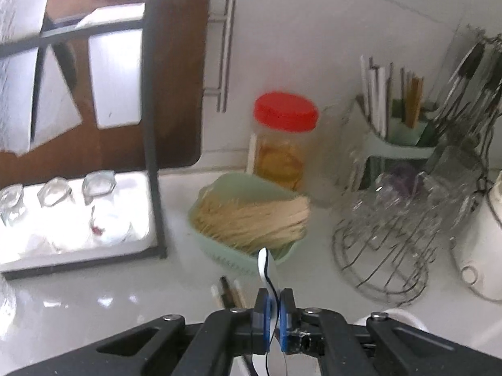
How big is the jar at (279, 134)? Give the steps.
Real size ≈ 13.6 cm
Opposite edges: (269, 180), (290, 93)
Apparent size = √((290 - 269)² + (180 - 93)²) = 89 px
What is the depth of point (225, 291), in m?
0.375
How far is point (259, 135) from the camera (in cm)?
41.4
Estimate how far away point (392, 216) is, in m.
0.400
